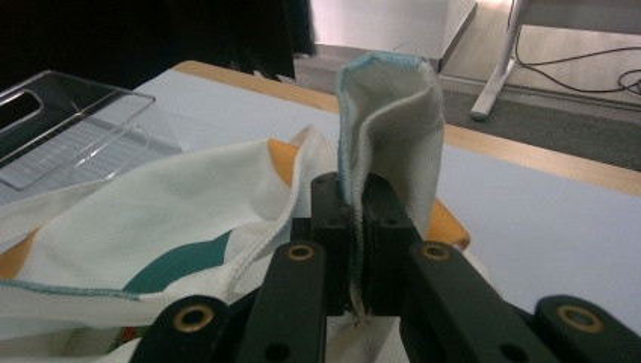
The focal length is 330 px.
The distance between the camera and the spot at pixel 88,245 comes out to 250 mm.
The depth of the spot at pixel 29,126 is 478 mm.
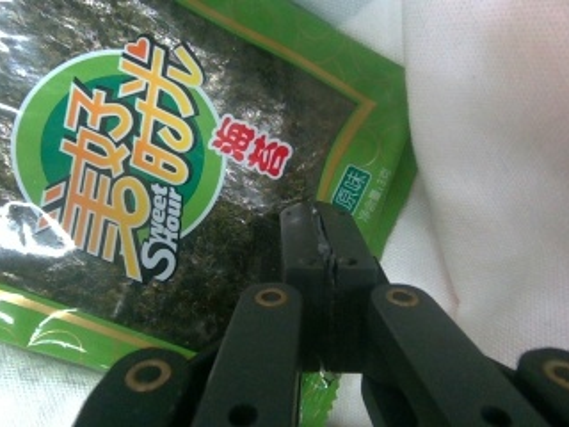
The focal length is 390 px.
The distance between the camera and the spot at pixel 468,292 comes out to 104 mm.
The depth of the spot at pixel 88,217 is 93 mm.
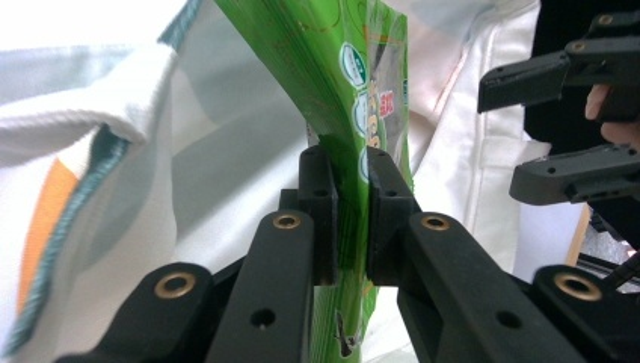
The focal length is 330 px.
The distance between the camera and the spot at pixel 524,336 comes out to 48 mm.
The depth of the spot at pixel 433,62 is 254 mm.
